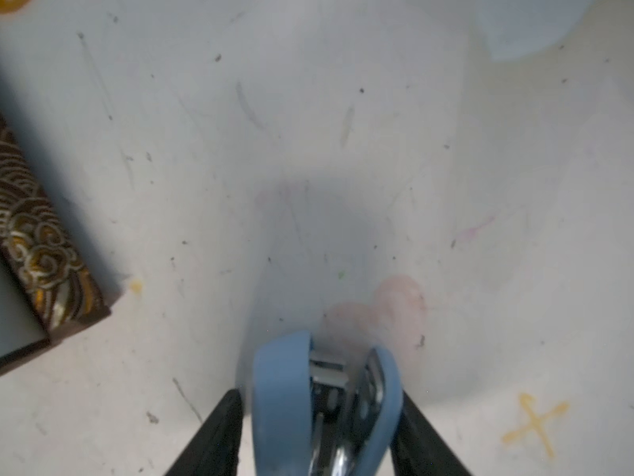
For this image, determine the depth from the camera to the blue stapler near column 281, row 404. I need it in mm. About 70 millimetres.
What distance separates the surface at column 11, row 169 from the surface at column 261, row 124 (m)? About 0.077 metres.
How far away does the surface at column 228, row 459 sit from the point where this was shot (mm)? About 74 millimetres.
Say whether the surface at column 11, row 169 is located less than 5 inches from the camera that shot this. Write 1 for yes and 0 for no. 1
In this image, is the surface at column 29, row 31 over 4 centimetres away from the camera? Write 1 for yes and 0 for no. 1
